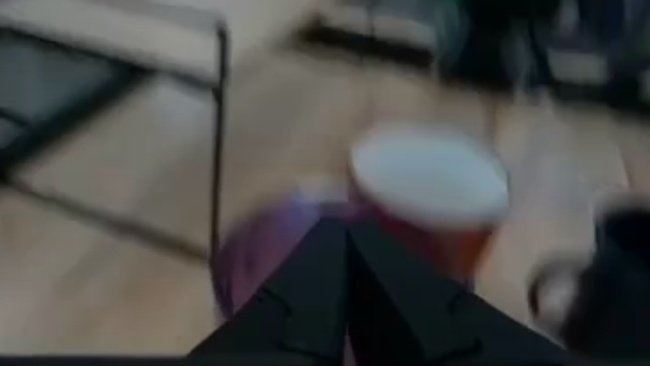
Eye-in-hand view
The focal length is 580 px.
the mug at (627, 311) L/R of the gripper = right
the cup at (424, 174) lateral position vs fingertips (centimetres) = right by 6.3
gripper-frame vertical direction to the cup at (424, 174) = down
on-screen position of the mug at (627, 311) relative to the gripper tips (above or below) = below
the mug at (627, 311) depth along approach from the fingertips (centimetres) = 18.5
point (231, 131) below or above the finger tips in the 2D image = above
